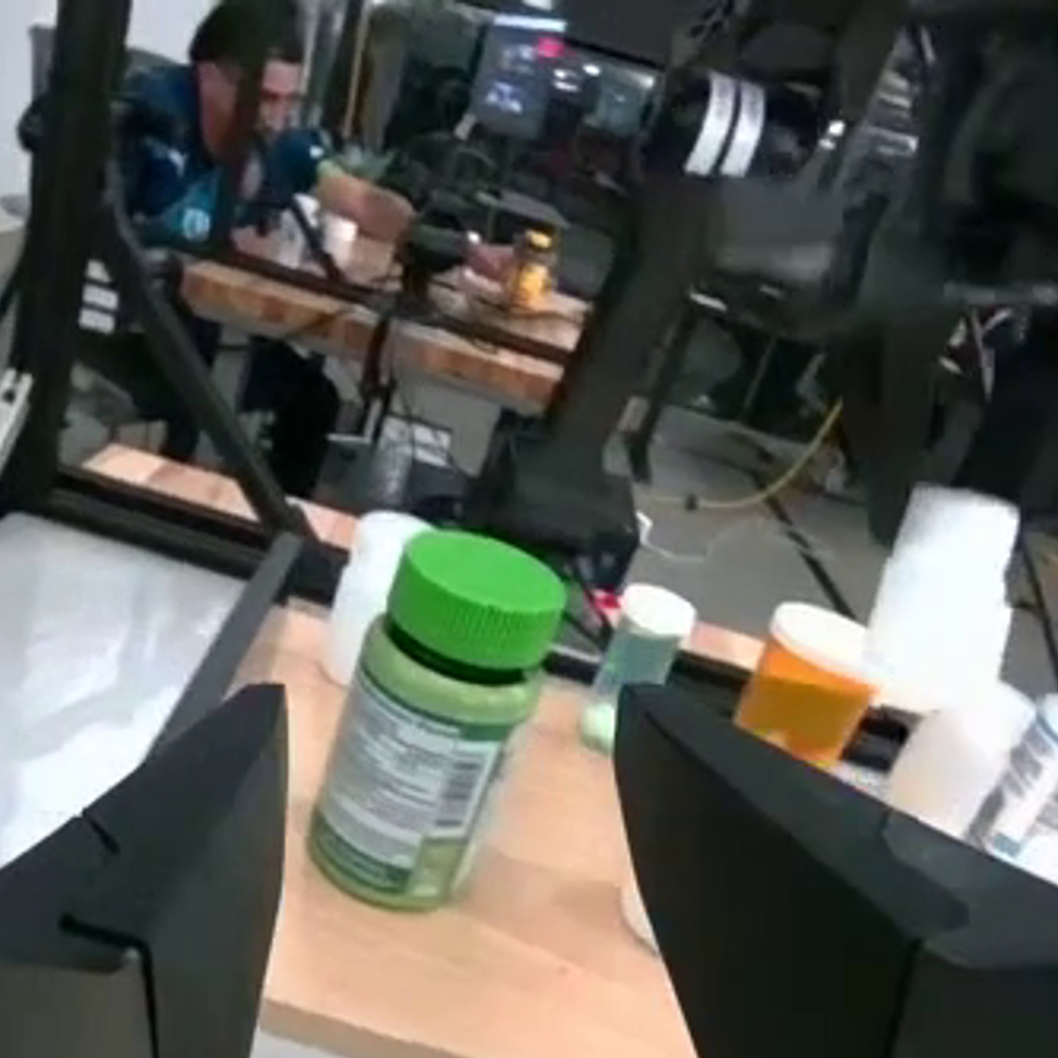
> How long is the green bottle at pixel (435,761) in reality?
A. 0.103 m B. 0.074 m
A. 0.103 m
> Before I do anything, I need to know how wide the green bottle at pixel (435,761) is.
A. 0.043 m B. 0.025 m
A. 0.043 m
